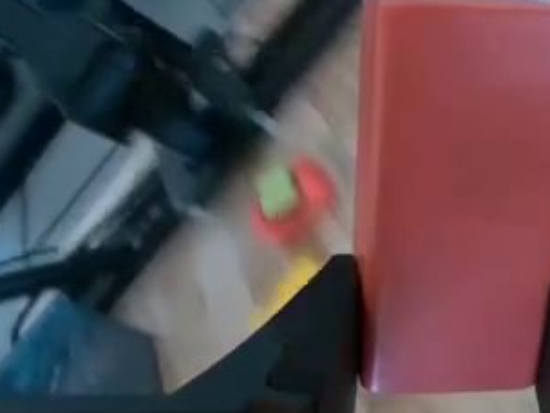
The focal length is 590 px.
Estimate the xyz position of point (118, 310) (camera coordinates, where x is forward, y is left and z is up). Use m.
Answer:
(0.607, 0.148, -0.100)

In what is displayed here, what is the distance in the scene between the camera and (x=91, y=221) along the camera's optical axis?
71.7 centimetres

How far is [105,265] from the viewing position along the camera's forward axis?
588mm

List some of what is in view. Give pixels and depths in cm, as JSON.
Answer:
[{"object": "red block", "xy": [471, 185], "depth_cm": 7.9}]

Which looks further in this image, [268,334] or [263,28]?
[263,28]

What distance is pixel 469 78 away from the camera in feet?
0.244

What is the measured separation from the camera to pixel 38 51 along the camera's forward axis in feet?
1.567

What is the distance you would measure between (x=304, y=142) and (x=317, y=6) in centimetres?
13.1

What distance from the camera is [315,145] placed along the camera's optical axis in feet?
1.552

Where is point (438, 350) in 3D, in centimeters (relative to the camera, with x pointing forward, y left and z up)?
(8.8, -2.5, -2.2)

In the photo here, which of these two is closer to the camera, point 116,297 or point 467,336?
point 467,336

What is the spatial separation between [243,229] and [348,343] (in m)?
0.420

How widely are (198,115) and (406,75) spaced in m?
0.465

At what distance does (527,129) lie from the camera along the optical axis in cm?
7.6

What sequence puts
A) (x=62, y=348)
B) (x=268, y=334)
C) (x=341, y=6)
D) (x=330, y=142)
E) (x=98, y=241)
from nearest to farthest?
(x=268, y=334)
(x=330, y=142)
(x=341, y=6)
(x=62, y=348)
(x=98, y=241)

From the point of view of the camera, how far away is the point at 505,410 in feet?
0.913

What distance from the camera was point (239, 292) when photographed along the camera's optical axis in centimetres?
47.6

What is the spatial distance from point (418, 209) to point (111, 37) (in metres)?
0.435
